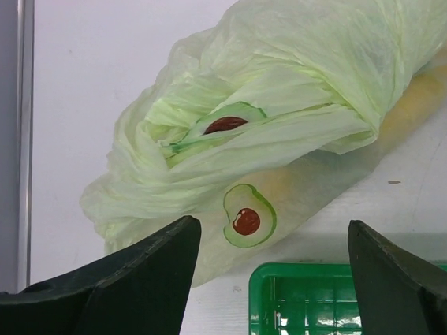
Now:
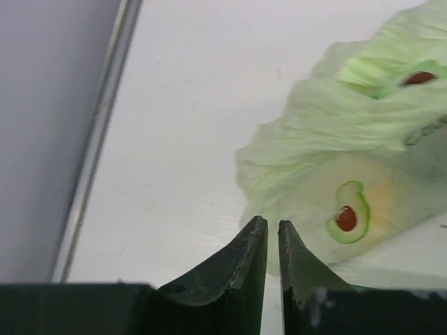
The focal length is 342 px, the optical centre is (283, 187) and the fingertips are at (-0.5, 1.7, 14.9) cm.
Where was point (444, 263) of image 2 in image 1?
[394, 219]
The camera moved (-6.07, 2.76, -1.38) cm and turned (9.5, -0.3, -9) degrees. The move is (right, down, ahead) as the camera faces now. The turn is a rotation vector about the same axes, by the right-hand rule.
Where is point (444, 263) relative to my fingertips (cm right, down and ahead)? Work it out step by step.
Match in image 1: (394, 219)
Lens distortion: small
Corrected for the turn = (394, 219) rotated by (-9.5, 0.3, 9) degrees = (389, 296)
Parallax in x = 389 − 444 = -55 px
Pixels from centre = 389 − 283 = 106 px
Depth = (focal length × move right − pixels from centre × move ahead) ÷ parallax = (342 × (-6.07) − 106 × (-1.38)) ÷ (-55) = (-2075.94 − (-146.28)) ÷ (-55) = -1929.66 ÷ (-55) = 35.1 cm
Right of the camera = (x − centre x) × depth ÷ focal length = (444 − 283) × 35.1 ÷ 342 = 16.5 cm
Down from the camera = (y − centre y) × depth ÷ focal length = (263 − 187) × 35.1 ÷ 342 = 7.8 cm
Offset = (right, down, depth) − fingertips = (16.5, 7.8, 35.1) − (-0.5, 1.7, 14.9) = (17.0, 6.1, 20.2) cm
Would the fingertips close on that exact spot? no
